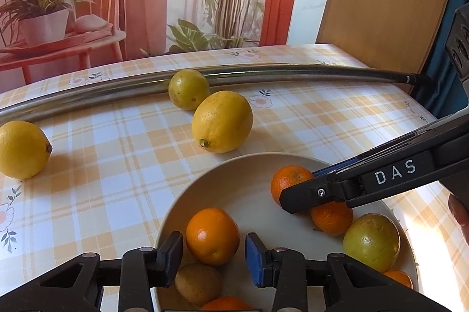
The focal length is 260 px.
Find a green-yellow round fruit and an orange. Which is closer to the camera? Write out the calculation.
Green-yellow round fruit: pixel (189, 88), depth ≈ 27.1 cm
Orange: pixel (212, 233), depth ≈ 14.9 cm
Depths: 14.9 < 27.1
Closer: orange
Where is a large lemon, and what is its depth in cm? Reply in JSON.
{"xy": [21, 149], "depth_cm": 18.0}
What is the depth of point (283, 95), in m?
0.344
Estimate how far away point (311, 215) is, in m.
0.189
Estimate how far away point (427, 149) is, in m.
0.082
